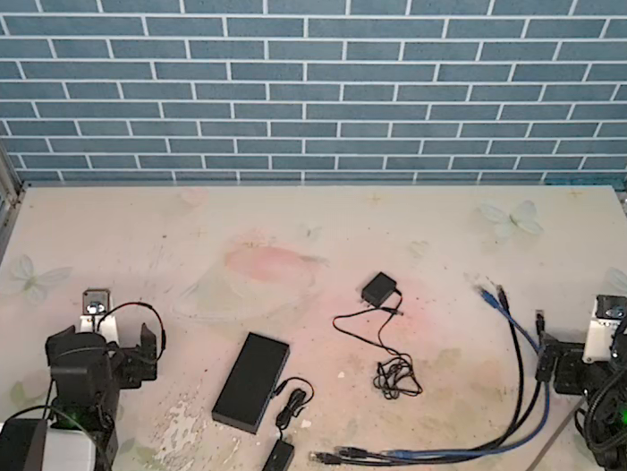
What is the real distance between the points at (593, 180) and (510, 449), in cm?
62.3
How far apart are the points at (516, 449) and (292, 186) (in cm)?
62.3
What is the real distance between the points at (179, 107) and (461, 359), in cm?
63.2
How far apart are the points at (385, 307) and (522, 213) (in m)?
0.35
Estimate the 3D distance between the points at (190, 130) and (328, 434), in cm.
59.2
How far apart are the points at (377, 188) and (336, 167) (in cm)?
8.6
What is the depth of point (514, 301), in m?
1.08
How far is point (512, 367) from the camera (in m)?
0.99
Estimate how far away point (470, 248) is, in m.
1.16
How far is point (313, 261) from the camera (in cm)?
113.4
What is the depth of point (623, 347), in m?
0.76
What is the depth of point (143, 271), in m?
1.12
